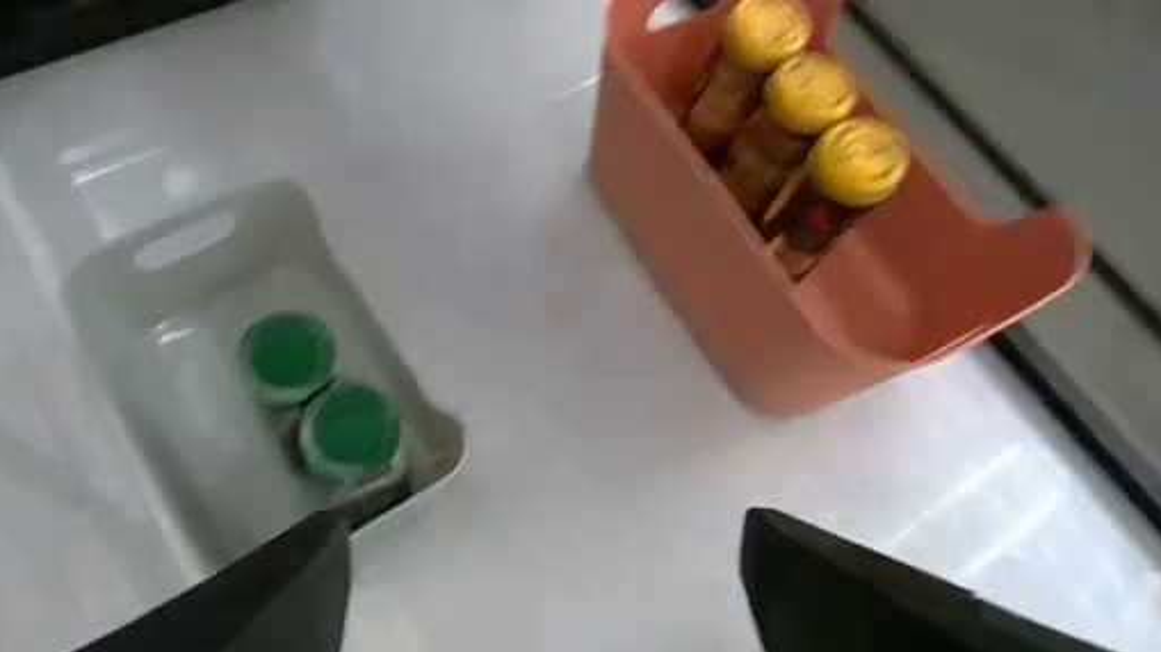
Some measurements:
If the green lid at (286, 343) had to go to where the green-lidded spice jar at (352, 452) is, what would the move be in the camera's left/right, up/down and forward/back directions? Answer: 3.4cm right / 5.0cm down / 2.0cm back
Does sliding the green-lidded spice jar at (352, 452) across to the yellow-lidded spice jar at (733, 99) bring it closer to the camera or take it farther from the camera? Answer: farther
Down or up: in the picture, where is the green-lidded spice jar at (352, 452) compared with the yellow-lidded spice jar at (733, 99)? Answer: down
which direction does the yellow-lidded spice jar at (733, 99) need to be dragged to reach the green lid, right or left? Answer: left
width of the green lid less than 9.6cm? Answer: yes
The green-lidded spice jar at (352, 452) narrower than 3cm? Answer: no
